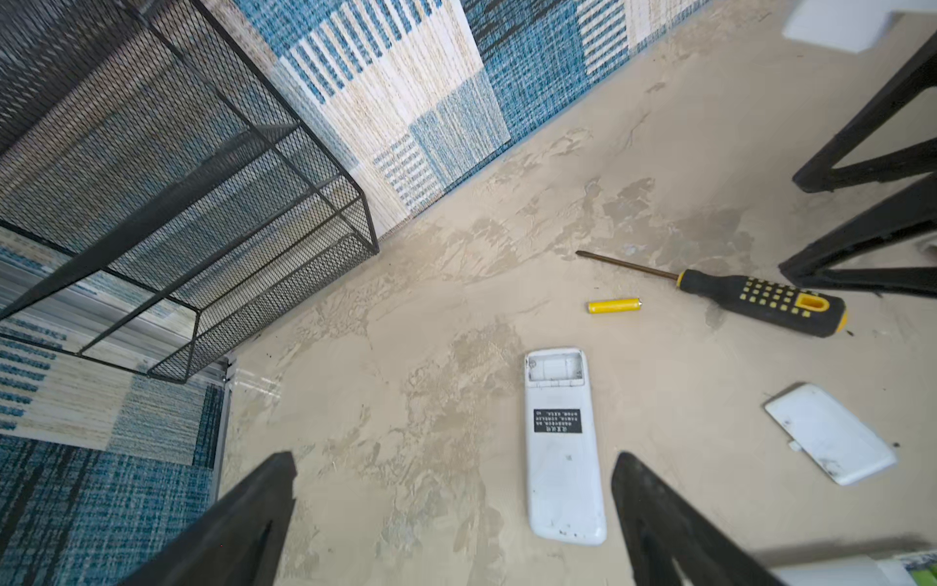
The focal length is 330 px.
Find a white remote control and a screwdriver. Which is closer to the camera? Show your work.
White remote control: pixel (564, 479), depth ≈ 24.3 cm
Screwdriver: pixel (808, 312), depth ≈ 22.0 cm
Depths: 22.0 < 24.3
Closer to the camera: screwdriver
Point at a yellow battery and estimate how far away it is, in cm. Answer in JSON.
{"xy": [616, 306], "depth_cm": 29.8}
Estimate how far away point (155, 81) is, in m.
0.350
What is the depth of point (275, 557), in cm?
8.6
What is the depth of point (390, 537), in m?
0.297
